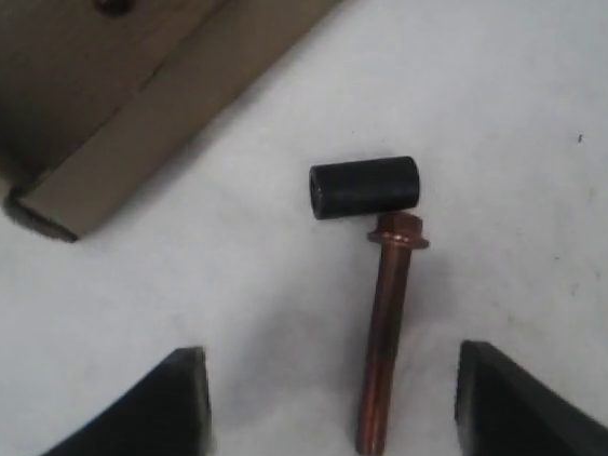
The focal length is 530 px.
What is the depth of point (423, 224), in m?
0.18
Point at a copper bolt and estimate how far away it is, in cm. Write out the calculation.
Position in the image: (399, 229)
Opposite edges: (387, 426), (400, 213)
Apparent span = sqrt((400 - 387)^2 + (426 - 213)^2) = 213 px
Real span ≈ 6.7 cm
Distance = focal length * real span / apparent span = 530 * 6.7 / 213 = 16.7 cm
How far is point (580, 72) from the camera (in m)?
0.20
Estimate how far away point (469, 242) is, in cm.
18.5
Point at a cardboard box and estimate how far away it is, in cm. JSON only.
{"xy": [92, 96], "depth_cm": 17.4}
